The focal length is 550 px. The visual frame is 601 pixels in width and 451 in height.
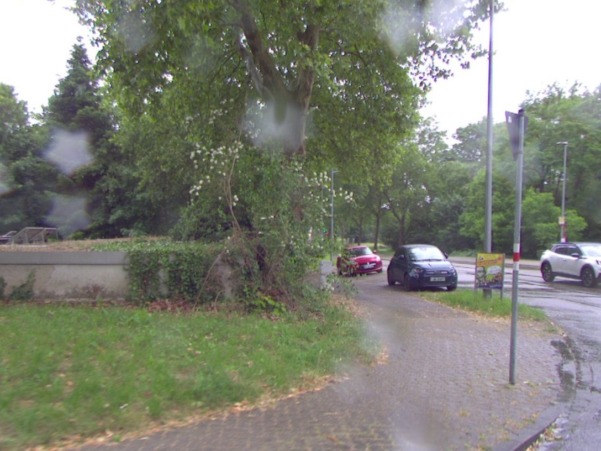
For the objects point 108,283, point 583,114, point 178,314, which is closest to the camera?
point 178,314

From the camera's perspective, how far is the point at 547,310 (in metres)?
12.4

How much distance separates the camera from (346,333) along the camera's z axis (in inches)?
337

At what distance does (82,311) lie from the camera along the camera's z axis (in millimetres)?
7843

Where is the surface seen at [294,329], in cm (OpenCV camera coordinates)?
(-10, 149, 814)

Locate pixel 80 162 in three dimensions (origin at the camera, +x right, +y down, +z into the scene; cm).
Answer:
(-1516, -418, 3681)

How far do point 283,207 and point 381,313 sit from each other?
313cm

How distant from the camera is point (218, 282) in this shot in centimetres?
962

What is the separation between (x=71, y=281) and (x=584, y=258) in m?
18.5

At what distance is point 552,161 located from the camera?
170ft

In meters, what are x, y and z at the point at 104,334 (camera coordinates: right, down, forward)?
(-2.40, 1.27, 6.45)

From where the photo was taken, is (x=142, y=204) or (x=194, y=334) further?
(x=142, y=204)

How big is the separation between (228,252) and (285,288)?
4.01 feet

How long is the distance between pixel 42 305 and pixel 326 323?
4.58 m

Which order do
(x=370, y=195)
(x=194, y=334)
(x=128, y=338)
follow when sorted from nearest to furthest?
(x=128, y=338) < (x=194, y=334) < (x=370, y=195)

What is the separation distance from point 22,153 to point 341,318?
35.3m

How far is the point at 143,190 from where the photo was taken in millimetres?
34766

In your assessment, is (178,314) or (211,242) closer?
(178,314)

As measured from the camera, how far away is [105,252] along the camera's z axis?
9.48 m

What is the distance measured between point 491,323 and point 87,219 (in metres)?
31.1

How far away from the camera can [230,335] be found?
23.9 feet

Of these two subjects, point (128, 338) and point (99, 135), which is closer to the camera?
point (128, 338)

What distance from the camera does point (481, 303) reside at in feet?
43.1
